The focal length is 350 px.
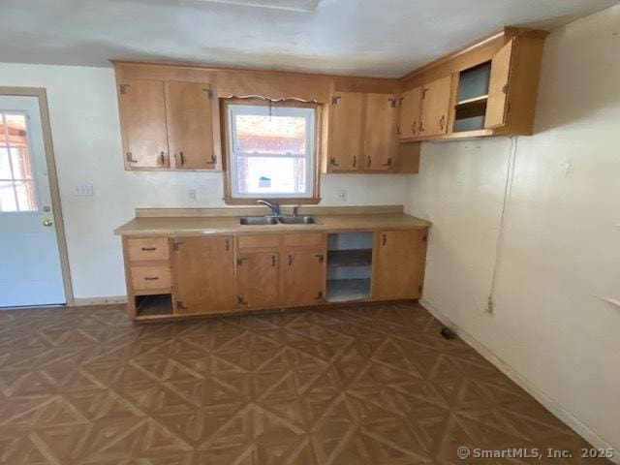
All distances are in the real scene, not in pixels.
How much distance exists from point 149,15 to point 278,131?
167cm

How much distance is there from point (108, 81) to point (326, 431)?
330cm

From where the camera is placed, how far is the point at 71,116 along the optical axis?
10.1ft

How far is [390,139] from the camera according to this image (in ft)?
11.3

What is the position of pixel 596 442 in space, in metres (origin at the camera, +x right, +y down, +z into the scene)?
(1.53, 1.12, 1.86)

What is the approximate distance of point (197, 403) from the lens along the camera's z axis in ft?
6.93

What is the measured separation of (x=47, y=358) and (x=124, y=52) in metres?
2.35

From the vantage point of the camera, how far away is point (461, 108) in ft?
8.62

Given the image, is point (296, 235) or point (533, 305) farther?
point (296, 235)

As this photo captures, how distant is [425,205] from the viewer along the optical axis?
138 inches

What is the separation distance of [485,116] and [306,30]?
1272 mm

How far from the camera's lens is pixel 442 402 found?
85.0 inches

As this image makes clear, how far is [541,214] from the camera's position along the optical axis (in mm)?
2150

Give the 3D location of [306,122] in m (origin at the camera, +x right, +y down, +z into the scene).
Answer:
(-0.03, -1.12, 3.53)

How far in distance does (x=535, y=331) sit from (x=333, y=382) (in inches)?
53.1

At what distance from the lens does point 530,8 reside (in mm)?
1772

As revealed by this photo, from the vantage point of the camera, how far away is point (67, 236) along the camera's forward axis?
10.8ft

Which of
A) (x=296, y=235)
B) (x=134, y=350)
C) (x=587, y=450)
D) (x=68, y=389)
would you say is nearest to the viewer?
(x=587, y=450)

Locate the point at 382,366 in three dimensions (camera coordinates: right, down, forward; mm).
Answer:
(524, 974, 2516)

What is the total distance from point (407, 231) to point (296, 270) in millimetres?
1143

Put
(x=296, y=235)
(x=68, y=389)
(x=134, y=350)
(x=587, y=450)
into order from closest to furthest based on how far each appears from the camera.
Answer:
(x=587, y=450) < (x=68, y=389) < (x=134, y=350) < (x=296, y=235)

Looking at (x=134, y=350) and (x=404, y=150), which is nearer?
(x=134, y=350)
